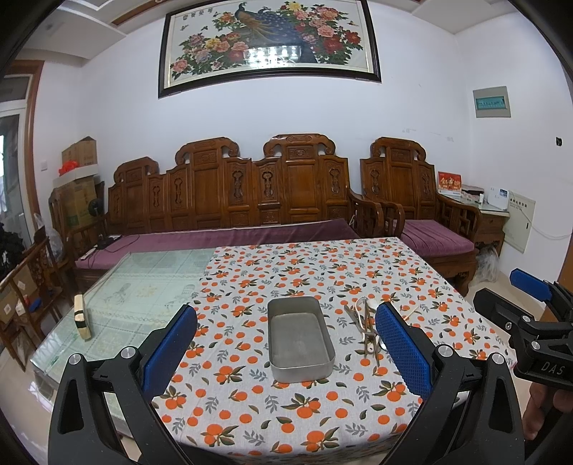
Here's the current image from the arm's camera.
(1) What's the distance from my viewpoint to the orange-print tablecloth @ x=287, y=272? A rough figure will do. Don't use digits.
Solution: Seventy-five centimetres.
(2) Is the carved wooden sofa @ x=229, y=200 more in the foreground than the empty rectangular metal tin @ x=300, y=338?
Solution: No.
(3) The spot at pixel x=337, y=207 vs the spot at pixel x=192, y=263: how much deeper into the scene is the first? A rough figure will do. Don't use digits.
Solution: Seventy-three centimetres.
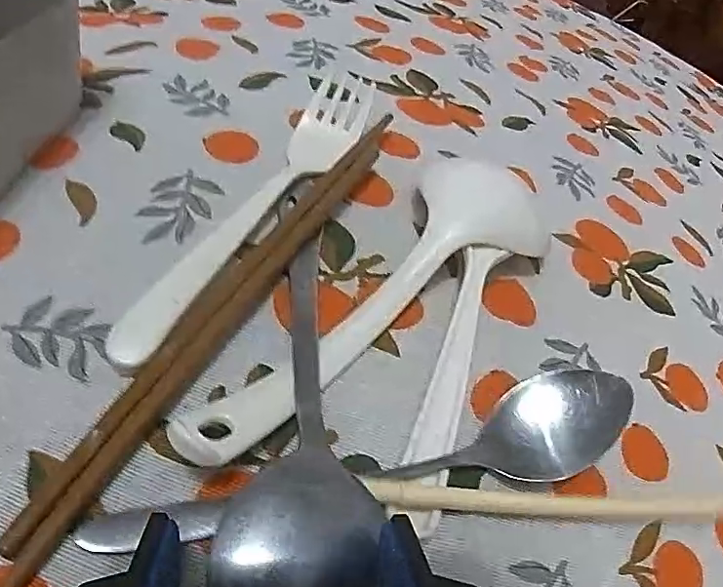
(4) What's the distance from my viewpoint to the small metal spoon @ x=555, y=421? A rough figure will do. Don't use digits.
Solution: Fifteen centimetres.
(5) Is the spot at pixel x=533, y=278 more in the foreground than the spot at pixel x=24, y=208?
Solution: No.
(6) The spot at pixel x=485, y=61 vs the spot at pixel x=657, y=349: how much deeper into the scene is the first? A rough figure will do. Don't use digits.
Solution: Thirteen centimetres.
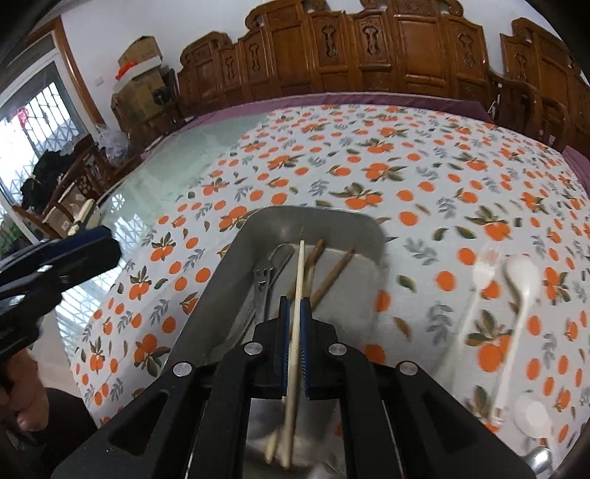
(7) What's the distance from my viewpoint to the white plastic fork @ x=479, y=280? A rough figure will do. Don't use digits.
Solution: Sixteen centimetres.
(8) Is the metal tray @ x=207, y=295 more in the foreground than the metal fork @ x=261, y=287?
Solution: Yes.
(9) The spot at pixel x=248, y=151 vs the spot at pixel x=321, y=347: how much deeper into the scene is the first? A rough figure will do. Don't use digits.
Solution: Thirty-five centimetres.
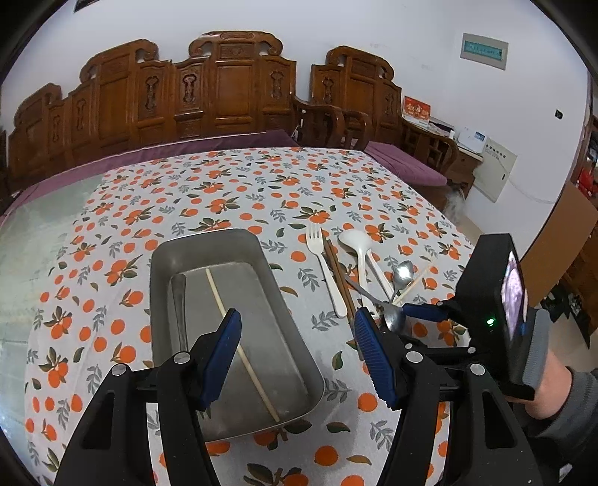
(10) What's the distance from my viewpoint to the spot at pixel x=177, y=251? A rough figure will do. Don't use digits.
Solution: Twenty-five centimetres.
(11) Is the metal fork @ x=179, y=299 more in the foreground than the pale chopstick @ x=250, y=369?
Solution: No.
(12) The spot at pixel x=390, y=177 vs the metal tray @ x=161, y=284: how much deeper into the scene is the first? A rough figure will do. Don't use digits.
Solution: Thirty-nine centimetres.
